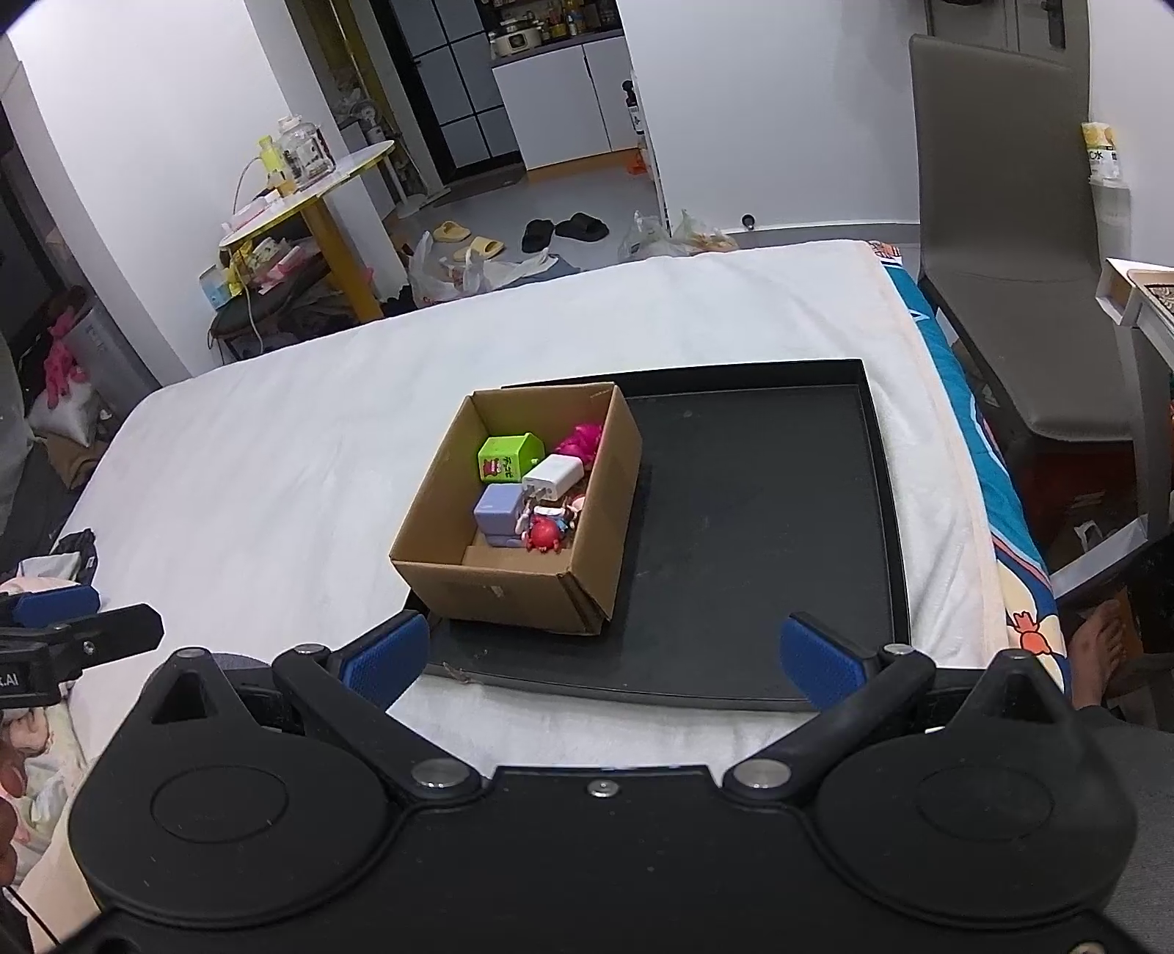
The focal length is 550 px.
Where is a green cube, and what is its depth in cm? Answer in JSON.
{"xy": [506, 456], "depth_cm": 51.9}
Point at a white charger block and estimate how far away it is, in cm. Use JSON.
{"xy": [552, 476], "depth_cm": 49.0}
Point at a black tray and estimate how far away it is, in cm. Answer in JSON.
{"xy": [756, 528], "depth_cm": 47.3}
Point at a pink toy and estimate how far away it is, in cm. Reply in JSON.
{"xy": [580, 440], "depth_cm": 51.6}
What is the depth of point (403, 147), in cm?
281.7
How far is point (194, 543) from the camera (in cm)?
68.7
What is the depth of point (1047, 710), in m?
0.06
